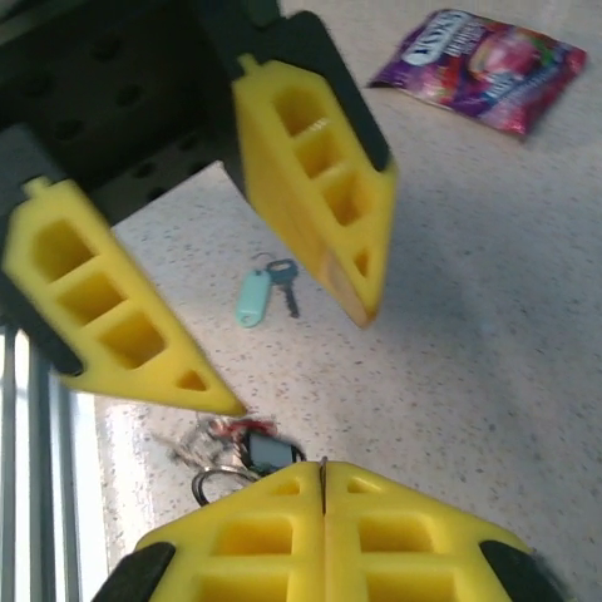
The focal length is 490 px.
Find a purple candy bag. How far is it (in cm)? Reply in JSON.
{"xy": [496, 72], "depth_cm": 43.0}
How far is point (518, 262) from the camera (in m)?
0.375
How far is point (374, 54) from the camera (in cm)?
50.2
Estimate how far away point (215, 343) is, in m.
0.358
